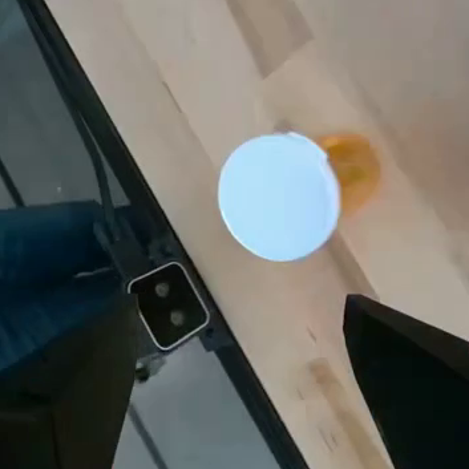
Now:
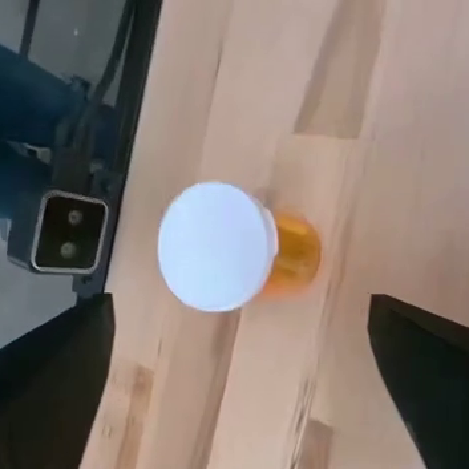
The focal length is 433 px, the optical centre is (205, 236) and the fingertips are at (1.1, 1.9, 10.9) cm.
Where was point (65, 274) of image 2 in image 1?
[190, 338]
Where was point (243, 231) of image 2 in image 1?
[289, 162]
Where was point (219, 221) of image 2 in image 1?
[265, 172]
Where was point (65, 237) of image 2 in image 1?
[167, 309]
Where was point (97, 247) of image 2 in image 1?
[198, 301]
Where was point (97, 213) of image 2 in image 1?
[176, 273]
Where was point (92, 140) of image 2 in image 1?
[128, 228]
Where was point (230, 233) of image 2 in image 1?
[281, 172]
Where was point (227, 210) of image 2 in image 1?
[264, 157]
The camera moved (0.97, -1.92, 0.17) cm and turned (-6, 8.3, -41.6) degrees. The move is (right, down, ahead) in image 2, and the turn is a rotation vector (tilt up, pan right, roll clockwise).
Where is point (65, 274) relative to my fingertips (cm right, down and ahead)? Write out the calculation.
Same point in image 1: (190, 338)
Lens distortion: small
Corrected for the turn = (190, 338) rotated by (6, -8.3, 41.6) degrees = (83, 239)
Parallax in y = 239 - 274 = -35 px
Pixels from centre = 239 - 236 = 3 px
Depth = (focal length × move down - pixels from centre × move ahead) / parallax = (433 × (-1.92) - 3 × 0.17) / (-35) = (-831.36 - 0.51) / (-35) = -831.87 / (-35) = 23.8 cm
Right of the camera = (x - centre x) × depth / focal length = (65 - 205) × 23.8 / 433 = -7.7 cm
Down from the camera = (y - centre y) × depth / focal length = (274 - 236) × 23.8 / 433 = 2.1 cm
Offset = (right, down, depth) - fingertips = (-7.7, 2.1, 23.8) - (1.1, 1.9, 10.9) = (-8.8, 0.2, 12.9) cm
Is that point where the fingertips would close? no
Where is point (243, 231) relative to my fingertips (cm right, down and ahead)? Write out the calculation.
Same point in image 1: (289, 162)
Lens distortion: small
Corrected for the turn = (289, 162) rotated by (6, -8.3, 41.6) degrees = (274, 173)
Parallax in y = 173 - 231 = -58 px
Pixels from centre = 173 - 236 = -63 px
Depth = (focal length × move down - pixels from centre × move ahead) / parallax = (433 × (-1.92) - (-63) × 0.17) / (-58) = (-831.36 - (-10.71)) / (-58) = -820.65 / (-58) = 14.1 cm
Right of the camera = (x - centre x) × depth / focal length = (243 - 205) × 14.1 / 433 = 1.2 cm
Down from the camera = (y - centre y) × depth / focal length = (231 - 236) × 14.1 / 433 = -0.2 cm
Offset = (right, down, depth) - fingertips = (1.2, -0.2, 14.1) - (1.1, 1.9, 10.9) = (0.1, -2.1, 3.2) cm
Is that point where the fingertips would close? no
